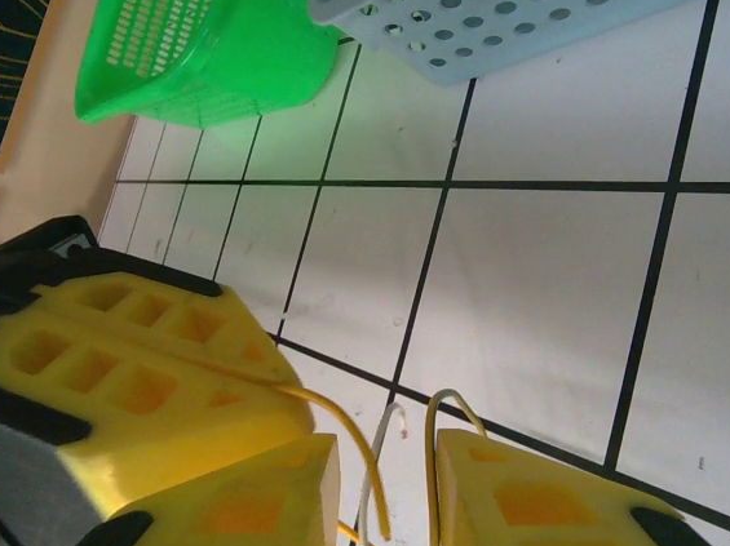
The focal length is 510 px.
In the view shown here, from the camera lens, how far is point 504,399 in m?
0.20

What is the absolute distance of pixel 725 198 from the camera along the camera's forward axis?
0.16 metres

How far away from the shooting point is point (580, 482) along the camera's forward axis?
0.225 ft

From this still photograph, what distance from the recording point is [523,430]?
0.19m

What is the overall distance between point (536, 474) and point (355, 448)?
7.38 inches

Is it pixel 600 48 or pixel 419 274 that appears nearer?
pixel 600 48

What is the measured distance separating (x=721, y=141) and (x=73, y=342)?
0.643ft

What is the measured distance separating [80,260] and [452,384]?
0.15m

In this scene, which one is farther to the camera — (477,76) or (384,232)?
(384,232)

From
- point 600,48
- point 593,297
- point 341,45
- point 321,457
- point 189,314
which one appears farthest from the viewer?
point 341,45

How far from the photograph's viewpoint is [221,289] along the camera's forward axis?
0.12 meters

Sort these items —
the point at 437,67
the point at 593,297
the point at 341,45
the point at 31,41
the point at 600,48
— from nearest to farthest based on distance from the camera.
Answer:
the point at 593,297, the point at 600,48, the point at 437,67, the point at 341,45, the point at 31,41

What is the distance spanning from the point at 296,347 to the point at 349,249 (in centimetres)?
6.6

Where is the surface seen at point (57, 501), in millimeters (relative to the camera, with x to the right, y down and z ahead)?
(-53, 40, 89)

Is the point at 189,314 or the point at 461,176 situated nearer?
the point at 189,314

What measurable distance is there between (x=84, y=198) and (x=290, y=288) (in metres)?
0.48

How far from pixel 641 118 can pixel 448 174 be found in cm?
8.7

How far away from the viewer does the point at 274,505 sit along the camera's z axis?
6.9 cm

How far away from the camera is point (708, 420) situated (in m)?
0.15

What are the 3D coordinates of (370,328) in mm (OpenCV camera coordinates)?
(3, 28, 259)

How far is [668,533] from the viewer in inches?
2.25

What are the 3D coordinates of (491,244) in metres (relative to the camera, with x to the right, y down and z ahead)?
(0.055, -0.012, 0.220)

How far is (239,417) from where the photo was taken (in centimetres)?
9.1
